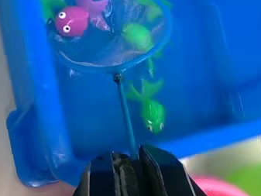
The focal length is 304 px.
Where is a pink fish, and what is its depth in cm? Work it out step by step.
Location: (72, 21)
Opposite edges: (55, 21), (88, 21)
Size in pixels = 88 - 55 = 33 px
Physical size ≈ 2.2 cm
Distance = focal length · physical size / size in pixels = 304 · 2.2 / 33 = 20.3 cm
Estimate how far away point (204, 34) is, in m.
0.258
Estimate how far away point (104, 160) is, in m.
0.082
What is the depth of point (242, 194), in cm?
17.2
